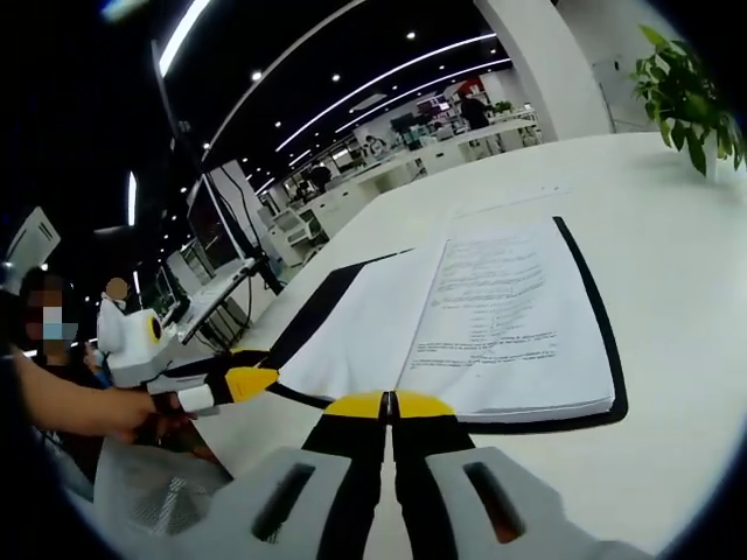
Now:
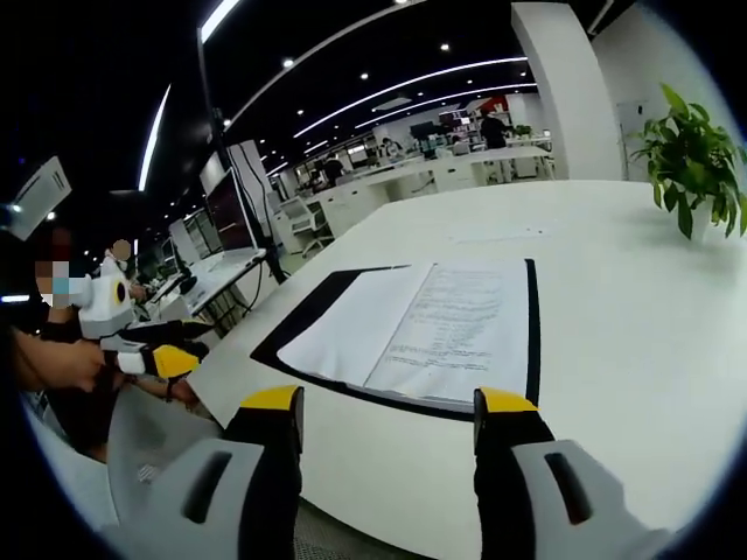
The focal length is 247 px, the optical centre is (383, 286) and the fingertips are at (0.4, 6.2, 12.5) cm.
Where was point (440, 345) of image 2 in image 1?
[482, 334]
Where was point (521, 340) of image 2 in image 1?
[582, 307]
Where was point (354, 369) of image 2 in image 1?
[372, 383]
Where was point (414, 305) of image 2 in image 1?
[436, 289]
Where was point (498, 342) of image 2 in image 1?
[556, 315]
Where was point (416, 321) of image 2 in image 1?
[443, 308]
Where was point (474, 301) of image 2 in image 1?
[509, 272]
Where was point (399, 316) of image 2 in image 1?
[420, 306]
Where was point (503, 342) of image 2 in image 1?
[563, 314]
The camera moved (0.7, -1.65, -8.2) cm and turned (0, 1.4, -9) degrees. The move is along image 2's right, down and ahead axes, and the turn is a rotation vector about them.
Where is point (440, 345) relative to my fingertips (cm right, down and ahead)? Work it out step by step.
Match in image 1: (482, 334)
Lens distortion: too large to triangulate
Estimated depth ≈ 29.5 cm
Right of the camera ≈ 7.1 cm
Down from the camera ≈ 7.4 cm
From the fingertips = (right, down, depth) - fingertips = (7.1, 7.4, 29.5) - (0.4, 6.2, 12.5) = (6.7, 1.2, 17.0) cm
If I closed now, would that point be between the fingertips? no
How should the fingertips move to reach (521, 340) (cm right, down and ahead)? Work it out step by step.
Match in image 1: (582, 307)
Lens distortion: too large to triangulate
Estimated depth ≈ 25.2 cm
Right of the camera ≈ 16.1 cm
Down from the camera ≈ 6.3 cm
From the fingertips = (right, down, depth) - fingertips = (16.1, 6.3, 25.2) - (0.4, 6.2, 12.5) = (15.7, 0.1, 12.7) cm
If I closed now, would that point be between the fingertips? no
